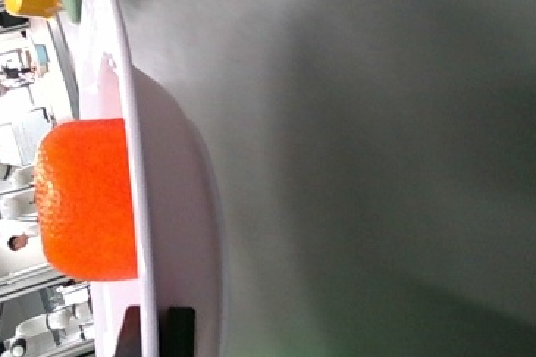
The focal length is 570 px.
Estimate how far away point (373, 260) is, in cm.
23.3
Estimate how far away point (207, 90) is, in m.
0.39
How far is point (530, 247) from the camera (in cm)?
15.1
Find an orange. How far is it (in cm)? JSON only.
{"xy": [82, 166], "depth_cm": 20.0}
